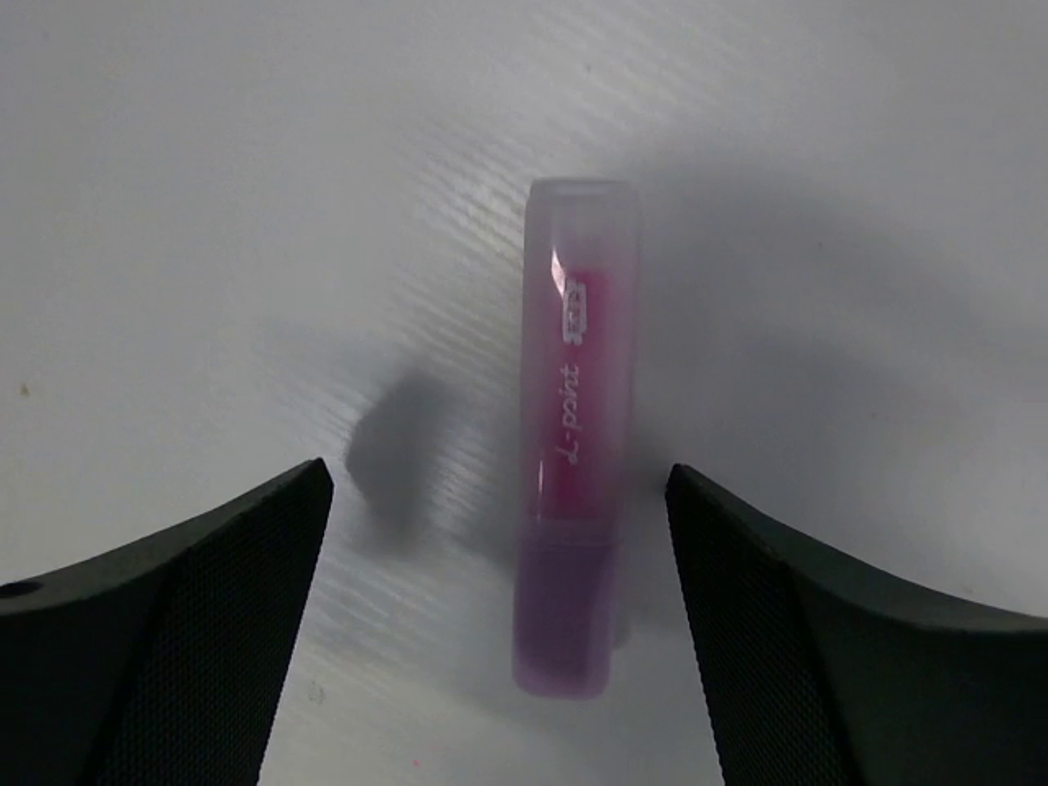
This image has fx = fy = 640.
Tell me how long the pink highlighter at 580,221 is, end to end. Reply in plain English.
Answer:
My estimate is 11.5 centimeters.
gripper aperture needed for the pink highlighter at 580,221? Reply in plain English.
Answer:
My estimate is 2.3 centimeters.
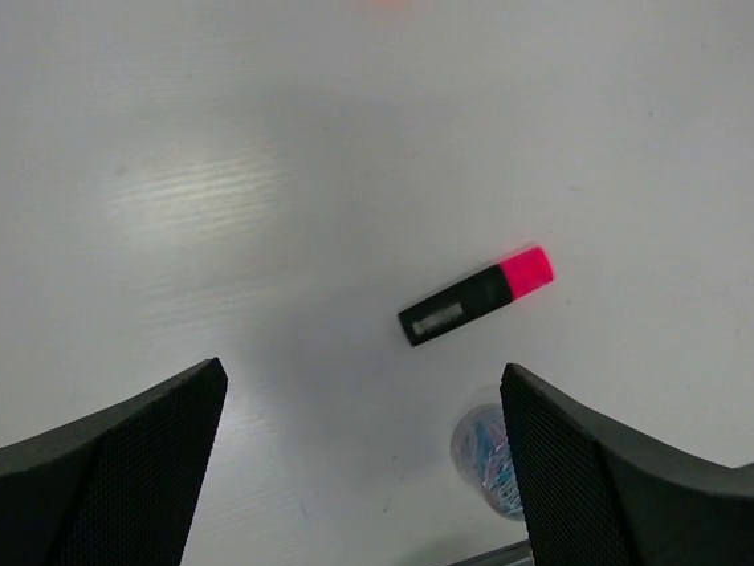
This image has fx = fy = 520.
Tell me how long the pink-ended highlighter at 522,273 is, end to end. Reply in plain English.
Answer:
My estimate is 10.6 centimeters.
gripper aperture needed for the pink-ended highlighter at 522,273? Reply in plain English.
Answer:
My estimate is 2.5 centimeters.
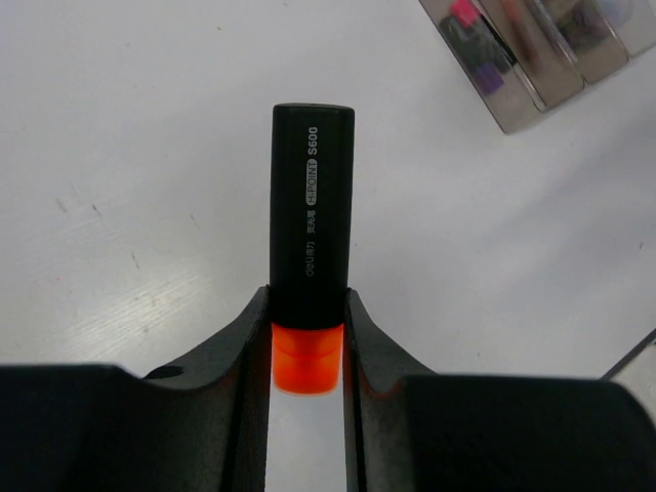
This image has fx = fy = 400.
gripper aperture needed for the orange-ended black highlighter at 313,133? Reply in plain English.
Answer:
My estimate is 2.6 centimeters.
